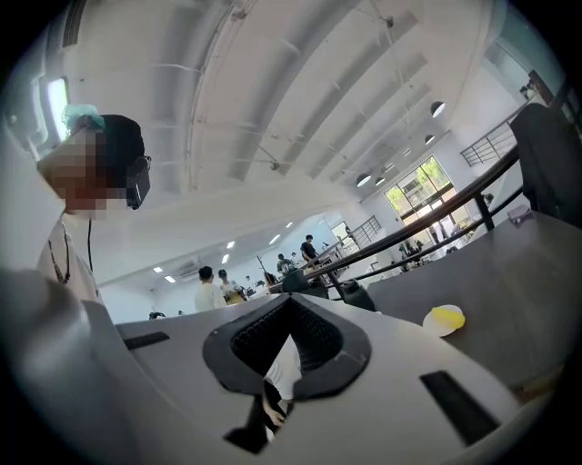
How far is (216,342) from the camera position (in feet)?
0.186

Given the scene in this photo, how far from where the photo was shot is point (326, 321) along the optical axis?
0.074 meters

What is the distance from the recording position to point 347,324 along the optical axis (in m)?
0.069

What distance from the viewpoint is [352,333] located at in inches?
2.41

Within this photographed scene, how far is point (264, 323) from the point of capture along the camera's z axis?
0.080 metres

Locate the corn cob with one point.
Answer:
(448,314)

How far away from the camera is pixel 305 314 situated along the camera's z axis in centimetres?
8.9
